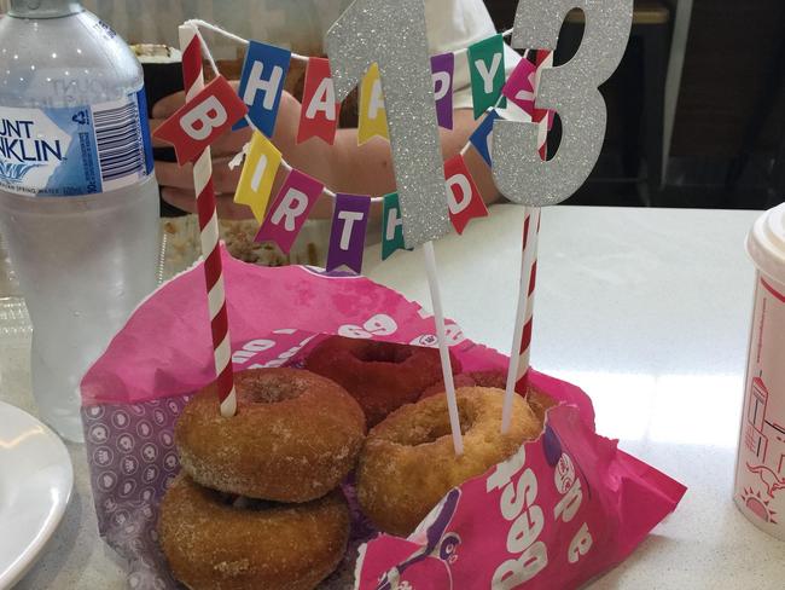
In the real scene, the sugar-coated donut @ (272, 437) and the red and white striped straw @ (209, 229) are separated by 9.2 cm, point to point.
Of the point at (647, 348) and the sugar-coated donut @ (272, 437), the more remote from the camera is the point at (647, 348).
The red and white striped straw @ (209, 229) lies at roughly 57.8 cm from the camera.
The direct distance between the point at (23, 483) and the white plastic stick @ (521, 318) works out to 25.1 cm.
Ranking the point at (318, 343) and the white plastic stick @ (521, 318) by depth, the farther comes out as the point at (318, 343).
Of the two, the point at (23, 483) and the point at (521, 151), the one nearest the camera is the point at (521, 151).
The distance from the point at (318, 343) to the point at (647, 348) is 24.1 cm.
